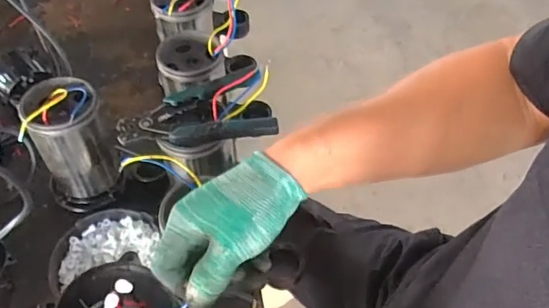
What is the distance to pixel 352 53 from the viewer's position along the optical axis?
2.107 m

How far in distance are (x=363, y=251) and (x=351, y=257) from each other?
0.020 meters

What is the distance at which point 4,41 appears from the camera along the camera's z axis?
3.082 feet

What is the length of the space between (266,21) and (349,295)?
161.3 centimetres

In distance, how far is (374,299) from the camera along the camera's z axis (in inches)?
22.82

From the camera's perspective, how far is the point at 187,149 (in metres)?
0.534

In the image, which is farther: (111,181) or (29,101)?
(111,181)

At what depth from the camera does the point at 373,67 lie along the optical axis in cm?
207.1

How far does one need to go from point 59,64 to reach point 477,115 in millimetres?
680

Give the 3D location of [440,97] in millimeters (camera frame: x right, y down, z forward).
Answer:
(137, -47, 382)

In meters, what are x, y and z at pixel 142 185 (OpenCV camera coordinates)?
(-0.190, 0.045, 0.669)

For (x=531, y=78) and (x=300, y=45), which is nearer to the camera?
(x=531, y=78)

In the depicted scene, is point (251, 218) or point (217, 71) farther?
point (217, 71)

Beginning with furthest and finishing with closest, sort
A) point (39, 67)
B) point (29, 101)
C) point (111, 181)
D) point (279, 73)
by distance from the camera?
1. point (279, 73)
2. point (39, 67)
3. point (111, 181)
4. point (29, 101)

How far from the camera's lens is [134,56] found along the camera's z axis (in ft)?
2.959

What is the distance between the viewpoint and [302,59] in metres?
2.037

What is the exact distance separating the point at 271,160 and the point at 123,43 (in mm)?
672

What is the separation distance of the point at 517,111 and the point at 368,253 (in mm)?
301

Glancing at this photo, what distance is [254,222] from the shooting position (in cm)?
34.8

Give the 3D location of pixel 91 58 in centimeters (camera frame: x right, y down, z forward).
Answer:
(-35.4, -18.5, 89.6)

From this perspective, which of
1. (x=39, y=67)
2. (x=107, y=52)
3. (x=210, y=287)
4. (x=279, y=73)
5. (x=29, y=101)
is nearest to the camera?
(x=210, y=287)

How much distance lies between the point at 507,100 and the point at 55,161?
20.60 inches

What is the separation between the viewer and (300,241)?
64.2 cm
